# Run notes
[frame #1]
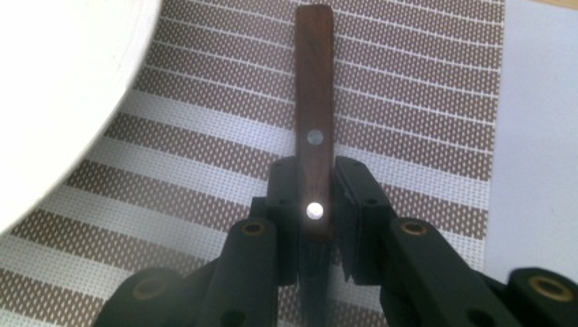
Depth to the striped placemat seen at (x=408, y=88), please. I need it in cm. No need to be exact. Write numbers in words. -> twelve centimetres
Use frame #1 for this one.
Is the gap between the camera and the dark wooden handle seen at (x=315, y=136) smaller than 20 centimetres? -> yes
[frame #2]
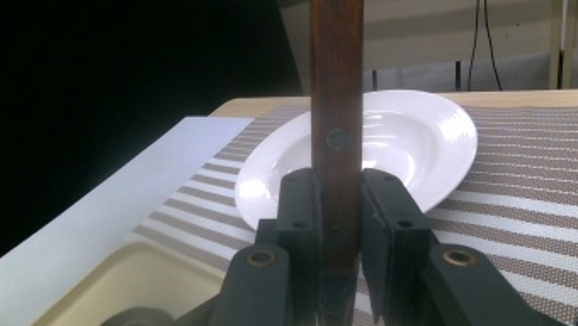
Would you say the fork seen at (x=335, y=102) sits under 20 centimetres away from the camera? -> yes
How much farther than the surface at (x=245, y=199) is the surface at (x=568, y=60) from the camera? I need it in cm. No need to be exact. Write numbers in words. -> eighty-nine centimetres
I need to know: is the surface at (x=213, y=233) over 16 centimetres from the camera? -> yes
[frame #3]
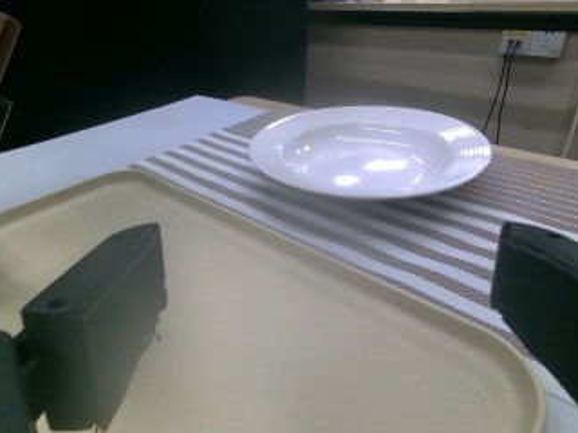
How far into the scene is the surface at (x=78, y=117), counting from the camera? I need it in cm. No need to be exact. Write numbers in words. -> eighty-two centimetres
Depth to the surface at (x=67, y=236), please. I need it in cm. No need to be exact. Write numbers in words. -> thirty-one centimetres
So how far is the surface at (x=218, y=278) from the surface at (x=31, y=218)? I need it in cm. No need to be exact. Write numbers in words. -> nineteen centimetres
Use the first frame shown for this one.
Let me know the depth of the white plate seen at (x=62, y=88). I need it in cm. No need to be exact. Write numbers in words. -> ten centimetres
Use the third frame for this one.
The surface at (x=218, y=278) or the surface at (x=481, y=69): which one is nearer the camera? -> the surface at (x=218, y=278)
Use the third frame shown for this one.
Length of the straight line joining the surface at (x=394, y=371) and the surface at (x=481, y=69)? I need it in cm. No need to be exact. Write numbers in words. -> one hundred forty-one centimetres
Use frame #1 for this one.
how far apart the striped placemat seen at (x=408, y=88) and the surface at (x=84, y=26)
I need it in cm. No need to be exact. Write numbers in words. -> twelve centimetres
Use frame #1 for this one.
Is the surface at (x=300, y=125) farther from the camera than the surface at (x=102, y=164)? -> no
